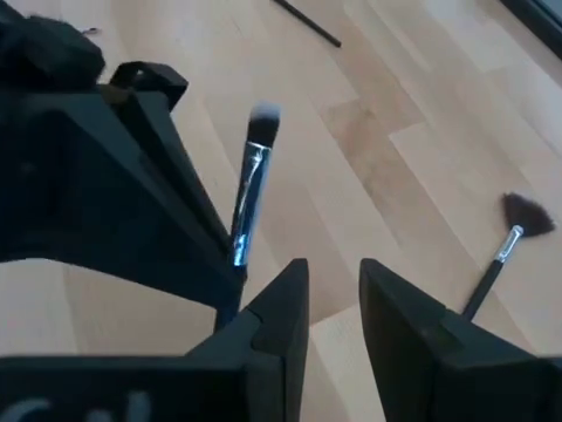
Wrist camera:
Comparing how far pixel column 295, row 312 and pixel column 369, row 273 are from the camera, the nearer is pixel column 295, row 312.
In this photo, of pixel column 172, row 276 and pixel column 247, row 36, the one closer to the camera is pixel column 172, row 276.
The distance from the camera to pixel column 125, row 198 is 0.11 metres.
